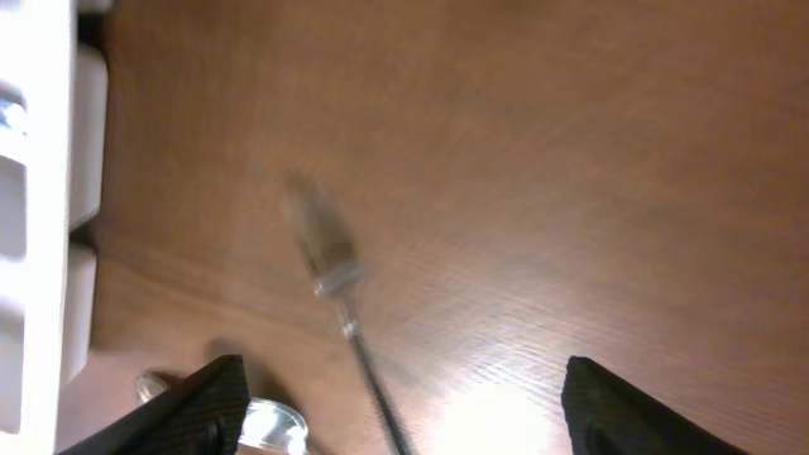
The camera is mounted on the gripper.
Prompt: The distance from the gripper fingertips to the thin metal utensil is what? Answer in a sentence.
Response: The straight-line distance between the gripper tips and the thin metal utensil is 5 inches.

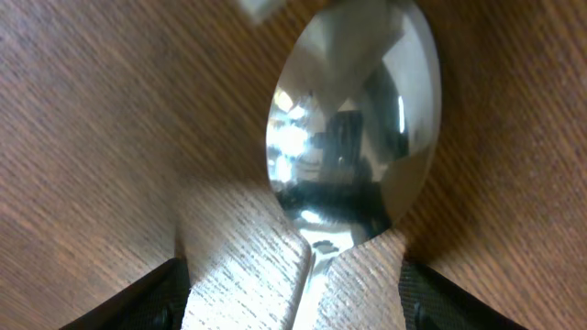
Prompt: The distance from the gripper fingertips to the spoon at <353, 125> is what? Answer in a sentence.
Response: The straight-line distance between the gripper tips and the spoon is 2 inches.

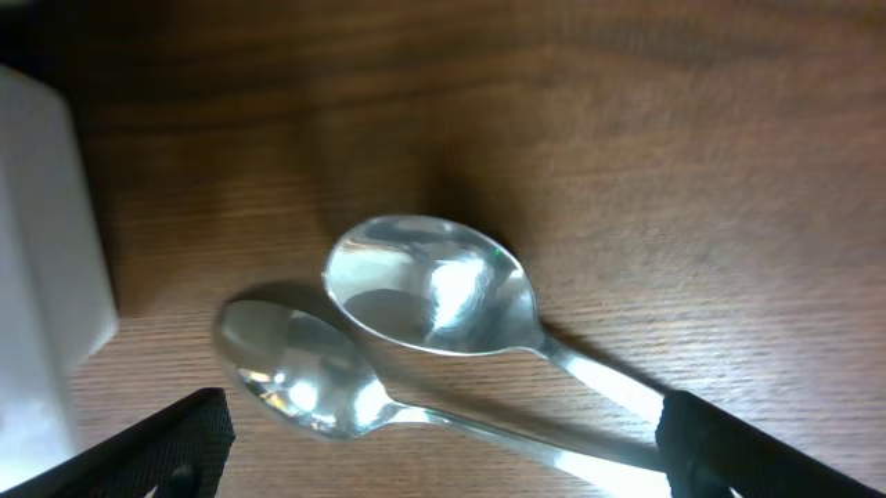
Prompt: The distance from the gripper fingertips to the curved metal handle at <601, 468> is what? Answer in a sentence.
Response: The straight-line distance between the gripper tips and the curved metal handle at <601, 468> is 3 inches.

